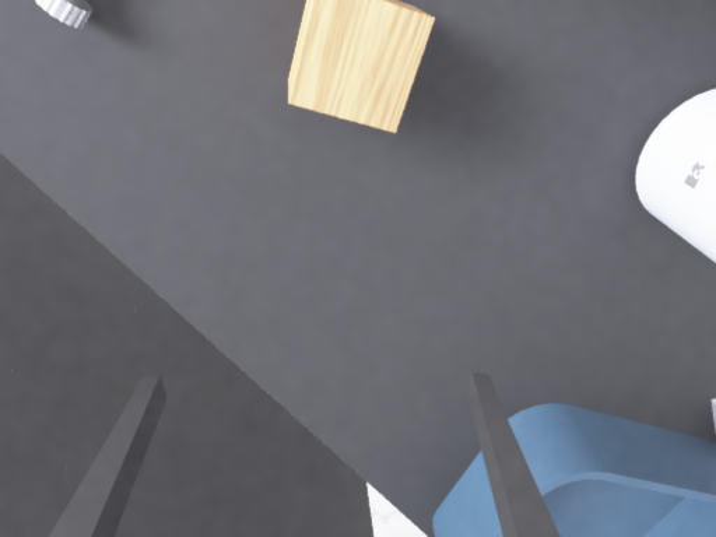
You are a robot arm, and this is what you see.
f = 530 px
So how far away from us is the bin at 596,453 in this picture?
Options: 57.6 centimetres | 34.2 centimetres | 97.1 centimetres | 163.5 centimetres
34.2 centimetres
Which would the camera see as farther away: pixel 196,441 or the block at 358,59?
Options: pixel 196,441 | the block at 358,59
pixel 196,441
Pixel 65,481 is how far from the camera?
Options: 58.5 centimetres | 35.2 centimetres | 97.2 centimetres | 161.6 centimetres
58.5 centimetres
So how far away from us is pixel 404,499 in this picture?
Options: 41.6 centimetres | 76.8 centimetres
41.6 centimetres
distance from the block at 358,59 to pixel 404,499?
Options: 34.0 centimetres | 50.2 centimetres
34.0 centimetres
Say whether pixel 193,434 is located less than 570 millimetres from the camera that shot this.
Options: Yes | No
No
